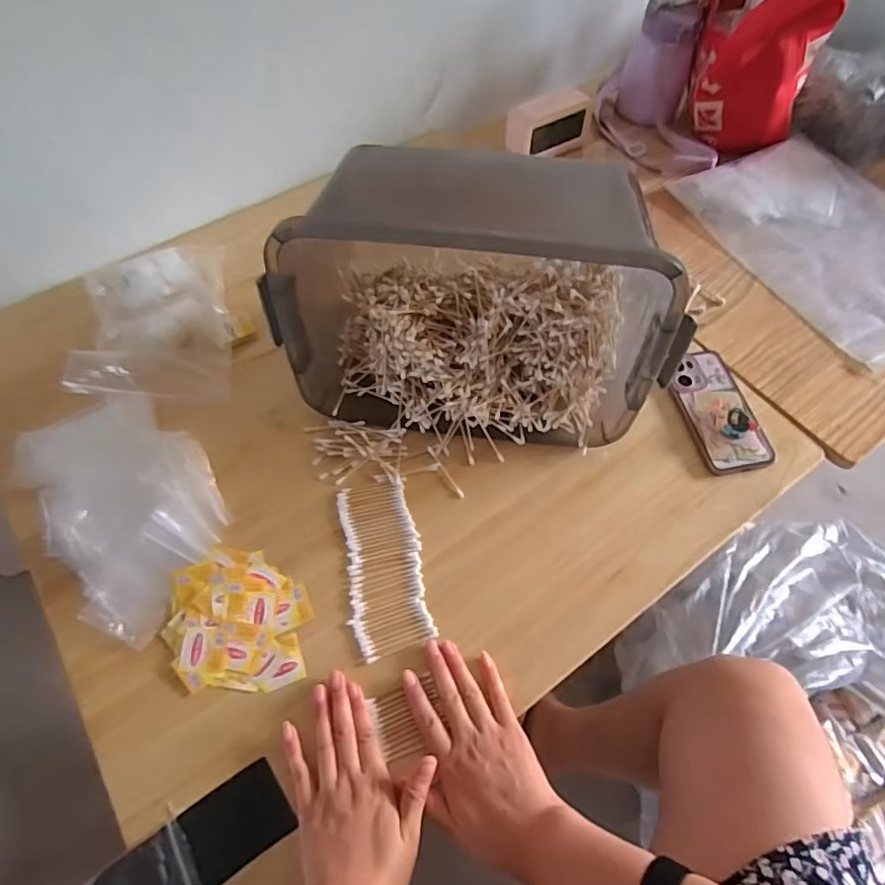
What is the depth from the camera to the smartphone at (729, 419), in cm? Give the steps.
Edges: (687, 352), (746, 471)
Physical span parallel to the image plane ≈ 15.5 cm
Span in the image = √((746 - 687)² + (471 - 352)²) = 133 px
Focal length ≈ 560 px
Depth = focal length × physical span / span in the image = 560 × 15.5 / 133 = 65.3 cm
